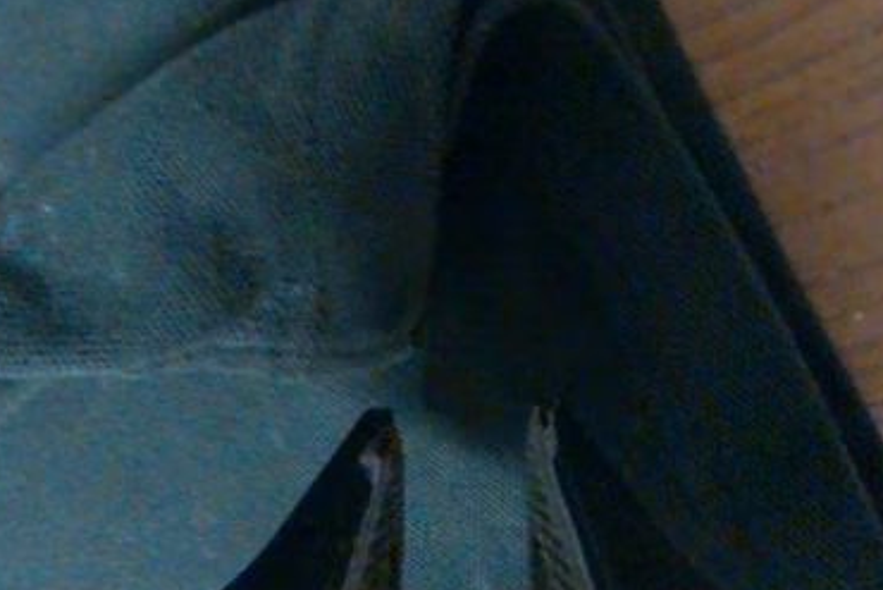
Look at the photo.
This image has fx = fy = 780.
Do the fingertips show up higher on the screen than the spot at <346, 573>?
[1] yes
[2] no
1
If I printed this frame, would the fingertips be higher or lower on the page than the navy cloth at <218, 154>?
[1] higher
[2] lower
2
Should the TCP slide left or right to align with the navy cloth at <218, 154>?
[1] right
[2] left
2
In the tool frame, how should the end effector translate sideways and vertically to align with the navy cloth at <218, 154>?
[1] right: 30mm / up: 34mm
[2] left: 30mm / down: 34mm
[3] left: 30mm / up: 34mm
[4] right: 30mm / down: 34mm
3
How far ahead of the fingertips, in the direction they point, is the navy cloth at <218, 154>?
18mm.
